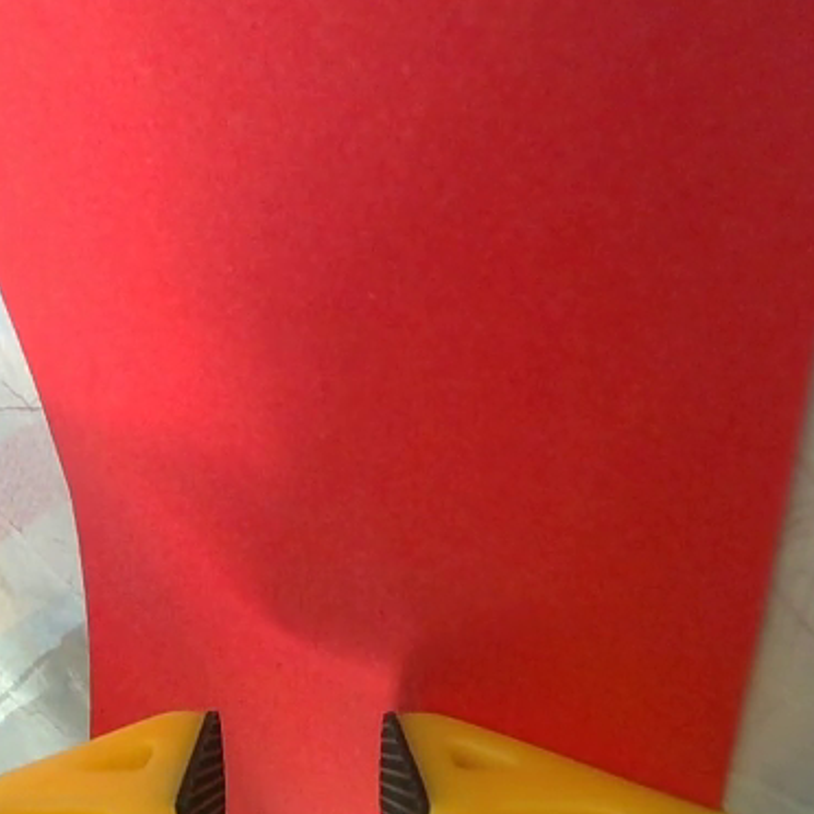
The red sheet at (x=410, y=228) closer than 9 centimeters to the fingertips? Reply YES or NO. YES
